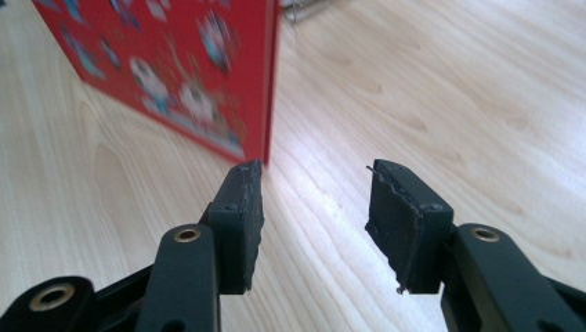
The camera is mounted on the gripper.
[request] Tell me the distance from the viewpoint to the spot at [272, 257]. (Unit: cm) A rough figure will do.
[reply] 20 cm
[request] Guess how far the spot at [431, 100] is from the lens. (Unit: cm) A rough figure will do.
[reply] 25 cm
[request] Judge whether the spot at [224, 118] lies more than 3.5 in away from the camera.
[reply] yes
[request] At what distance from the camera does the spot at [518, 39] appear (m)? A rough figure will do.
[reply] 0.27 m
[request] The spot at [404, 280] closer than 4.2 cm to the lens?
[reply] no
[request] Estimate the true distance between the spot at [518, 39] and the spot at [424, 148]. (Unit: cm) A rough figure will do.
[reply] 15 cm
